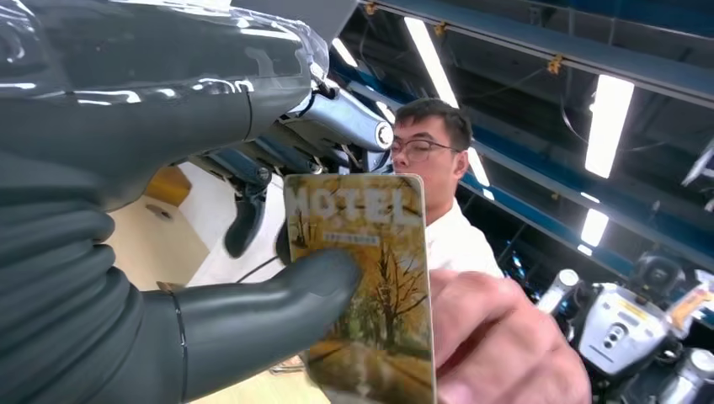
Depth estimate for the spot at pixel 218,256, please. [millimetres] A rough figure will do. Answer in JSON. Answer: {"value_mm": 520}
